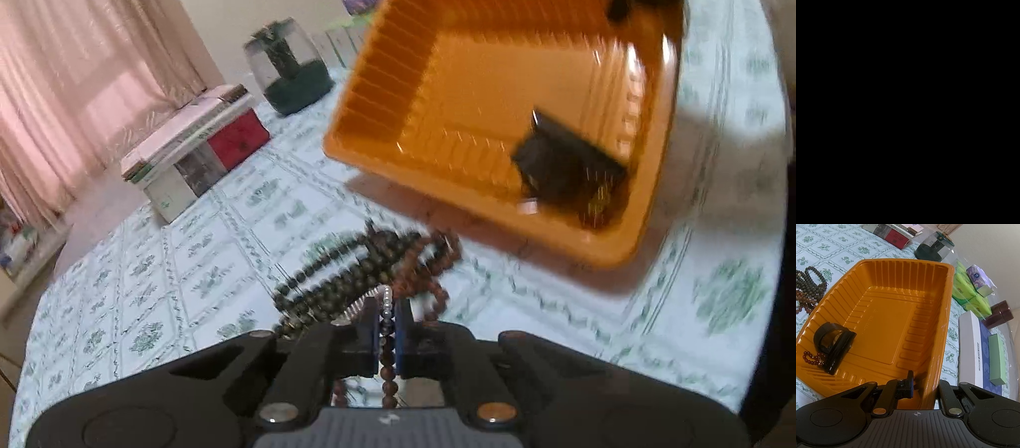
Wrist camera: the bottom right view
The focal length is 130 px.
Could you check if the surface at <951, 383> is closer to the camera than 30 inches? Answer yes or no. yes
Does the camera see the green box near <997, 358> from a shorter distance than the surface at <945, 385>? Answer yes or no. no
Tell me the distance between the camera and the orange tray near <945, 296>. 6.3 inches from the camera.
